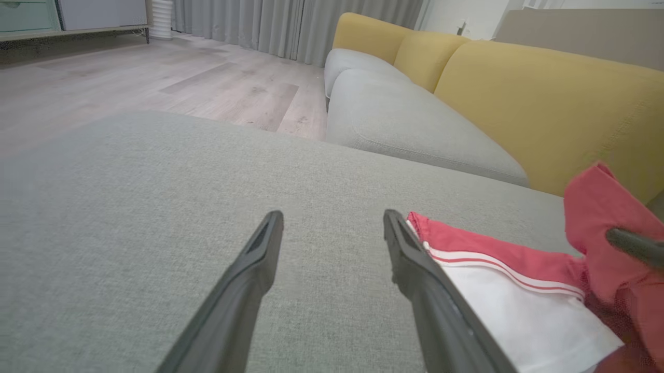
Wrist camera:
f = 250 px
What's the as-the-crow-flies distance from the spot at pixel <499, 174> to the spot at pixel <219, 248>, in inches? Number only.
27.9
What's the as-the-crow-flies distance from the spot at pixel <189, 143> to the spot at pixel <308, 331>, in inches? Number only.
11.5
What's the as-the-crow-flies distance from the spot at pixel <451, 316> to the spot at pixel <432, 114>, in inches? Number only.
35.3
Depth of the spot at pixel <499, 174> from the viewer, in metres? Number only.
0.662
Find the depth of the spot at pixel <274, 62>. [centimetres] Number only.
285.7
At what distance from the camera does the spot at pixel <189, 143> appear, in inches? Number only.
13.3
